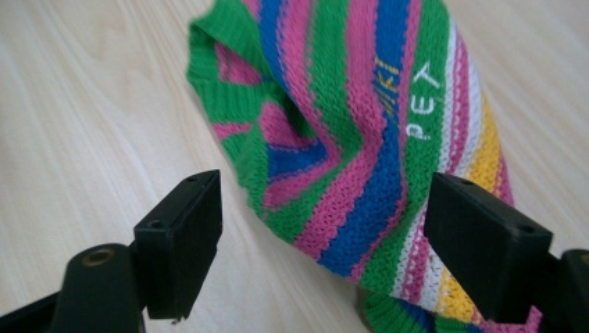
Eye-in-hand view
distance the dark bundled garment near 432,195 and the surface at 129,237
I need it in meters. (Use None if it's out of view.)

None

Tell me whether the surface at 539,197 is closer to the camera than the surface at 375,111.

No.

Point to a striped knit garment. (Use None if it's out of view.)

361,139

is the surface at 452,310 nearer to camera compared to the surface at 225,100

Yes.

